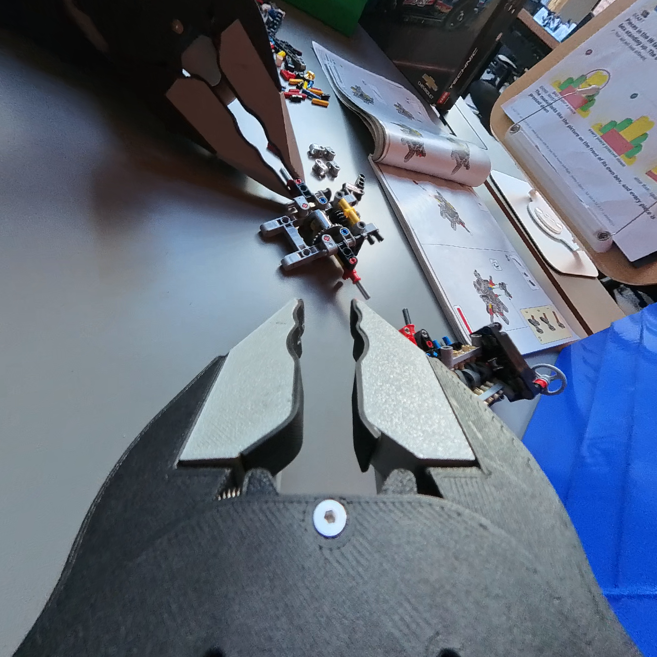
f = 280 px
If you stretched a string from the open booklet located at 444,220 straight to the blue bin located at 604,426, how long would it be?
25 cm
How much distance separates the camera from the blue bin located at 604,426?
17 cm
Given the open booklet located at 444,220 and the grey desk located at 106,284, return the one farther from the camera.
the open booklet
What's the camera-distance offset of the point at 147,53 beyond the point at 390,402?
9 cm
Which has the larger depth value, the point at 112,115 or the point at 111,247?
the point at 112,115
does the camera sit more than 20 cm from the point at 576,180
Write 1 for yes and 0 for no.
1
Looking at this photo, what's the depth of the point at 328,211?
22 cm
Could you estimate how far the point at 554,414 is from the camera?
22 cm
